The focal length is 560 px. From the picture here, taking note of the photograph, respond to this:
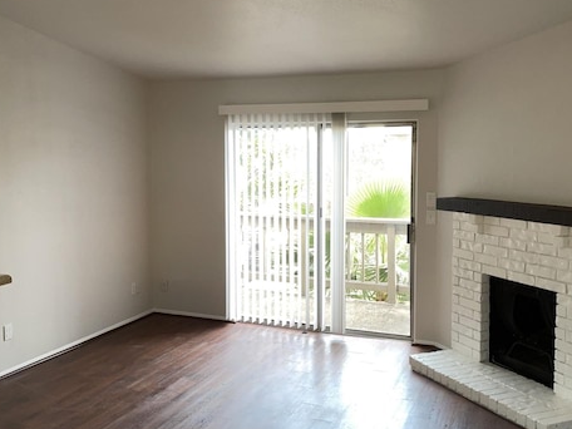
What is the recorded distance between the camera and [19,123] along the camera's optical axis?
404 cm

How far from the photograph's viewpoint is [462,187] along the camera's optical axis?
4334 millimetres

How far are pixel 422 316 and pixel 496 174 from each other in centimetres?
140

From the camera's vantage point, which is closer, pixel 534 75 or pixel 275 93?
pixel 534 75

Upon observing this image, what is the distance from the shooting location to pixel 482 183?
4135 millimetres

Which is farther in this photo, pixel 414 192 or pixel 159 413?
pixel 414 192

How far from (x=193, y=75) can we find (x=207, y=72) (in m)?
0.24

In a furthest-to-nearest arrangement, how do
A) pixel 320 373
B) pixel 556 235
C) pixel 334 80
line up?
pixel 334 80, pixel 320 373, pixel 556 235

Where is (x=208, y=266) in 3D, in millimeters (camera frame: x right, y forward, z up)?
(-755, 5457, -508)

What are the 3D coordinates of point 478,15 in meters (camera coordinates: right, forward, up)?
(1.14, 3.27, 1.18)

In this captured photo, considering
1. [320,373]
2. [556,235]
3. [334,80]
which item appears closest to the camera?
[556,235]

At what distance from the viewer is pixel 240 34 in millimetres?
3851

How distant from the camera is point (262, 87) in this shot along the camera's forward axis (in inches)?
201

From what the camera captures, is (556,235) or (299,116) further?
(299,116)

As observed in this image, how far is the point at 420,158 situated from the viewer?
4620 millimetres

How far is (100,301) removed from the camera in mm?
4988

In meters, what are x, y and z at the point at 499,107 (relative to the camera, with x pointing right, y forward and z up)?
(1.52, 3.95, 0.76)

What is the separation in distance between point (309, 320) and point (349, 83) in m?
2.15

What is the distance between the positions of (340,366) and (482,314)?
1.11 meters

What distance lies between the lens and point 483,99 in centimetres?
409

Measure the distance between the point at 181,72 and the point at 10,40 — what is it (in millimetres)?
1504

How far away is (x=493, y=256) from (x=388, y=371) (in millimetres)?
1127

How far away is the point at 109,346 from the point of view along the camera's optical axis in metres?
4.67
